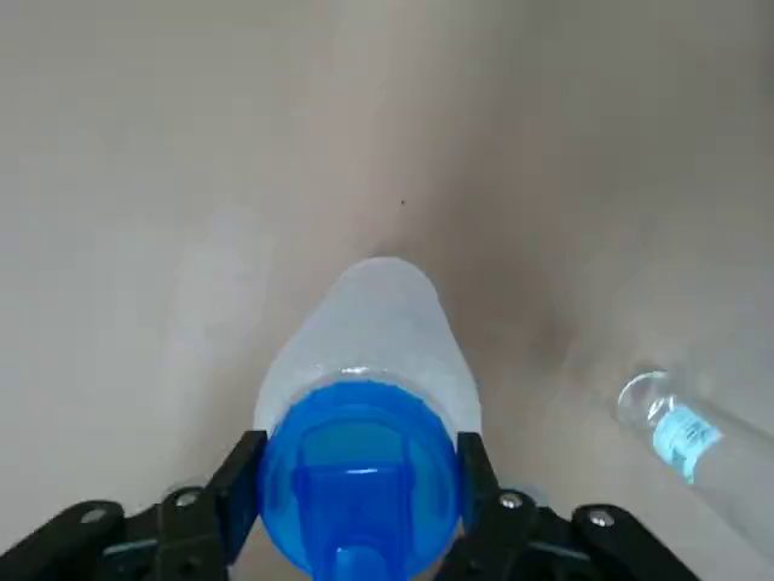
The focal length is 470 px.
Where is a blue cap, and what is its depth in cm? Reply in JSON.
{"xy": [358, 487], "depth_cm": 12.5}
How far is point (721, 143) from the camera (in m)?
0.39
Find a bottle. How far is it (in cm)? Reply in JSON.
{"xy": [369, 393], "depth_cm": 13.9}
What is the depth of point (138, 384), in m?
0.43
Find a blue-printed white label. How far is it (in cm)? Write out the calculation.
Position in the image: (683, 435)
Edges: (668, 463), (700, 418)
Size in pixels = √((700 - 668)² + (463 - 418)²) = 55 px
Real size ≈ 4.5 cm
Depth = focal length × real size / size in pixels = 470 × 4.5 / 55 = 38.5 cm
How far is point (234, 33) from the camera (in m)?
0.38
